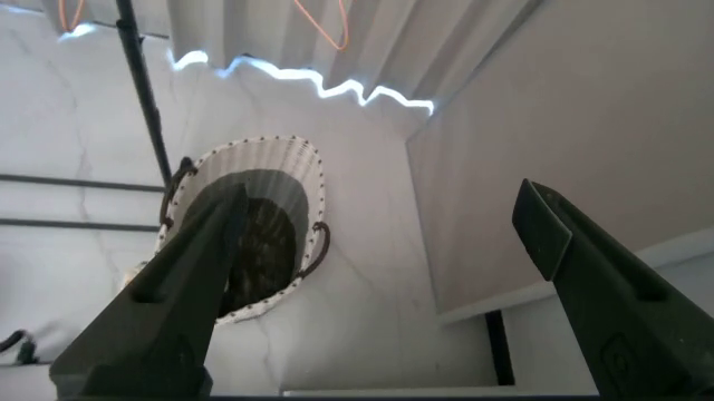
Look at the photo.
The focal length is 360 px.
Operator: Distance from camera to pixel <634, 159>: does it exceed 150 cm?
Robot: no
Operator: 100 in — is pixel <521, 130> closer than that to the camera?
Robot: yes
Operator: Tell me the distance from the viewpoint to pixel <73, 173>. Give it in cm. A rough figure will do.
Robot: About 115 cm from the camera.
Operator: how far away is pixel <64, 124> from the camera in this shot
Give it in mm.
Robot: Somewhere near 1202 mm.
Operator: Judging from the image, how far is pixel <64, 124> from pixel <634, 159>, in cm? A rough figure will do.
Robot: The distance is about 167 cm.
